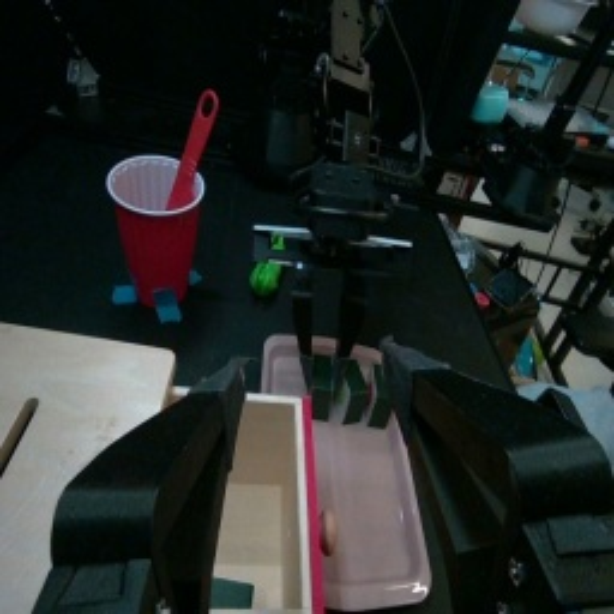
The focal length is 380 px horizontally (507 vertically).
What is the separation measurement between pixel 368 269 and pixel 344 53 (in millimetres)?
179

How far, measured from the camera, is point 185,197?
43.6 centimetres

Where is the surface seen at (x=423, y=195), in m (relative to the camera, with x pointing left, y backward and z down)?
(-0.242, -0.790, -0.181)

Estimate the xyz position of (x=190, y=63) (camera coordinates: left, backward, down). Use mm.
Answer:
(249, -790, -391)

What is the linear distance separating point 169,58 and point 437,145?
606 mm

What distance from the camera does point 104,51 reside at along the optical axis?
0.780 metres

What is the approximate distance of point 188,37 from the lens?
0.765 meters

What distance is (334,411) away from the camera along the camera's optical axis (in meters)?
0.410

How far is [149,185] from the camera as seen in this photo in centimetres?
45.0

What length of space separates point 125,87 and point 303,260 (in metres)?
0.689

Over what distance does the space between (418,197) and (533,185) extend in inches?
9.07

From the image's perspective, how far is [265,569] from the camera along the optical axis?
0.287 m

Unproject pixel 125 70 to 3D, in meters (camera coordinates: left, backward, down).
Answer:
(0.392, -0.800, -0.386)

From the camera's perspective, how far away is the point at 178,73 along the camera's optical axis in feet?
2.631

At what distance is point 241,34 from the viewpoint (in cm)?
75.8

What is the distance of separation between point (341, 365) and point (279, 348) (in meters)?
0.080

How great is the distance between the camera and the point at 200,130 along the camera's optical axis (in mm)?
404
